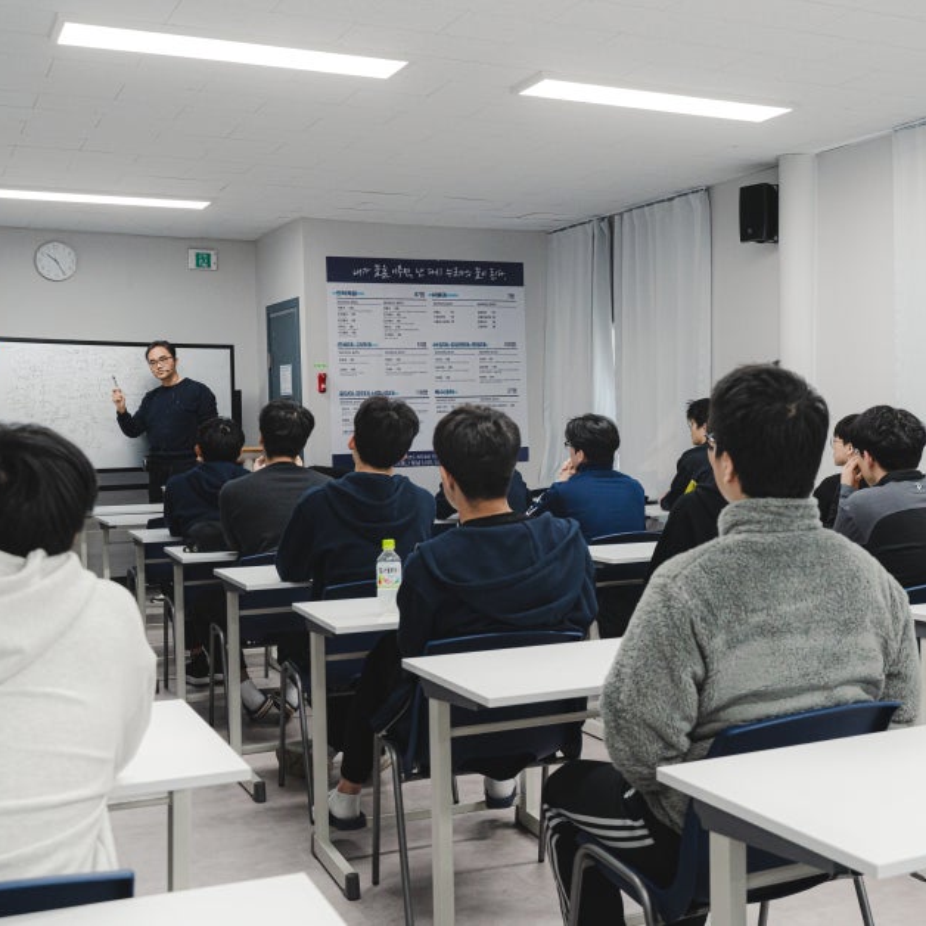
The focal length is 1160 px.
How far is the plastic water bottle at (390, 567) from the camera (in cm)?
335.4
